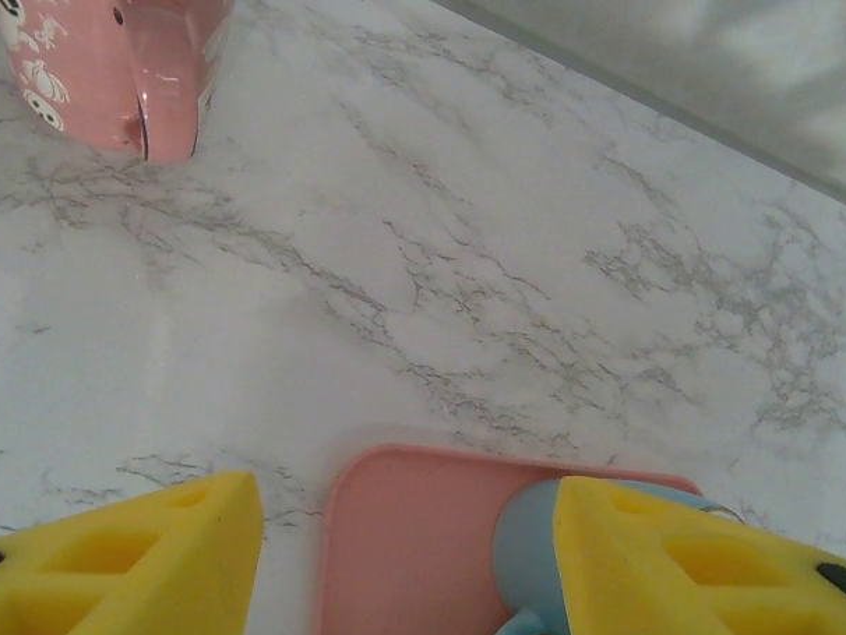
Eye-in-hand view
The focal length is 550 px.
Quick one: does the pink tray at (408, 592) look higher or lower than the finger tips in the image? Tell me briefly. The pink tray at (408, 592) is lower in the image.
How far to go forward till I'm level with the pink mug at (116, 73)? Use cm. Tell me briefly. 15.4 centimeters more.
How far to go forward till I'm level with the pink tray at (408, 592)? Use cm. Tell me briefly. 9.9 centimeters more.
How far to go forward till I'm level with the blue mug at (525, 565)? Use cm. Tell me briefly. 10.8 centimeters more.
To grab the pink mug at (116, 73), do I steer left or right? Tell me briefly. The pink mug at (116, 73)? left.
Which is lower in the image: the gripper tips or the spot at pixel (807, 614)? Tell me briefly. In the image, the spot at pixel (807, 614) appears lower than the gripper tips.
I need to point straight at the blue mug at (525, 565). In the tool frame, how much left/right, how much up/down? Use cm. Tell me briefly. The gripper should go 5.6 centimeters right and 15.8 centimeters down.
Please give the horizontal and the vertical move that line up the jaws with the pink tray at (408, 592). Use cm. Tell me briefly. It needs 0.1 centimeters left and 16.7 centimeters down.
